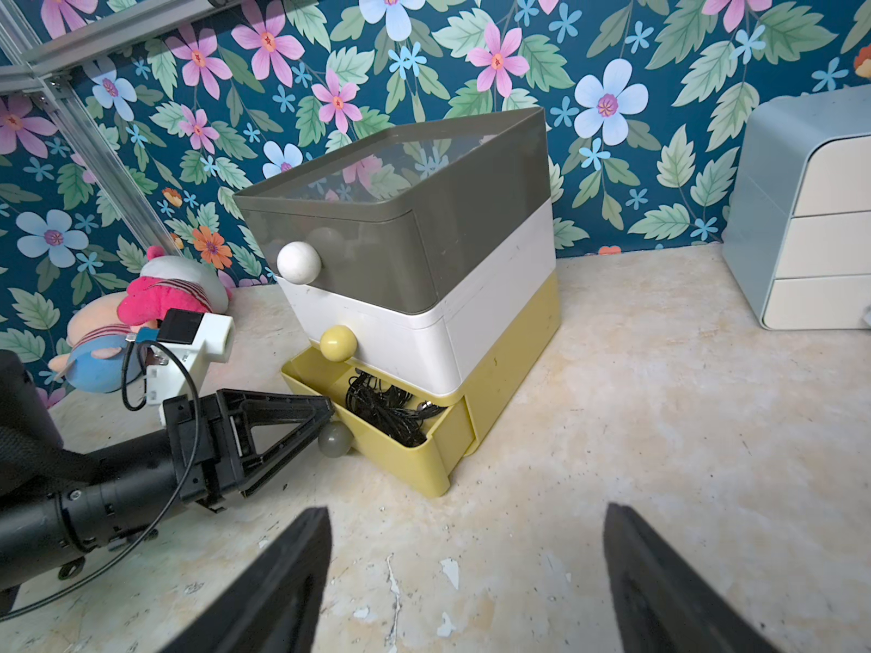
Question: L/R offset to the drawer at pixel (427, 254) from the tips? Round it.
Answer: Left by 2 cm.

Question: What's the image-vertical offset of the drawer at pixel (427, 254) from the gripper's line in the wrist camera? Round it.
Answer: Up by 2 cm.

Question: What forward advance puts the fingertips level with the drawer at pixel (427, 254)? Round it.
Answer: Roughly 15 cm.

